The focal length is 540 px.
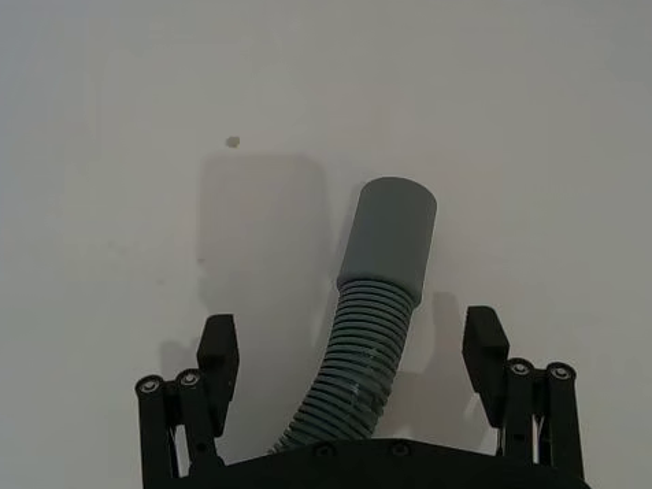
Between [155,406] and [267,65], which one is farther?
[267,65]

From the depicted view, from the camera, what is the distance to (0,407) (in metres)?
0.17

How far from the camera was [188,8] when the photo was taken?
23.4cm

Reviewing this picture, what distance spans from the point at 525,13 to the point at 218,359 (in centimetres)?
19.8

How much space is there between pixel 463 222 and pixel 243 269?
0.265 ft

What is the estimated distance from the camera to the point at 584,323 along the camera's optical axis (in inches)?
7.18

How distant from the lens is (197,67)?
8.71 inches

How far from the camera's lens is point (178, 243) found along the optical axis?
190mm

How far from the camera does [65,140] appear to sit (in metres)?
0.21

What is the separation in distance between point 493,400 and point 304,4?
18.1 cm

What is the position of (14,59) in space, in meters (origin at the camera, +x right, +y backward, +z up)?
(-0.127, -0.221, 0.076)

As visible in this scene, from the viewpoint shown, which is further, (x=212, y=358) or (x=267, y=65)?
(x=267, y=65)

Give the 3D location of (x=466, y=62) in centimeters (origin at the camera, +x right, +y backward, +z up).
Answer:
(5.9, -22.5, 7.6)

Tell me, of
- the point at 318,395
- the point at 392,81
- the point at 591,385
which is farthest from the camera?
the point at 392,81

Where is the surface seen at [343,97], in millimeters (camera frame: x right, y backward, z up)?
(7, -216, 58)

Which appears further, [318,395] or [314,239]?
[314,239]

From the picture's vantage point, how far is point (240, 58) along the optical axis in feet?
0.73

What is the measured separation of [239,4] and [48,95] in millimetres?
87

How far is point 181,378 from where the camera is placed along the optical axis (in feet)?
0.49

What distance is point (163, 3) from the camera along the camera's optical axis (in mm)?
236

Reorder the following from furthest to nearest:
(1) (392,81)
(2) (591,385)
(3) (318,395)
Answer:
(1) (392,81), (2) (591,385), (3) (318,395)

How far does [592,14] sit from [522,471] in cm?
21.2

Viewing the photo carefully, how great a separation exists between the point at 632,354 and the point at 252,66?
0.18 meters
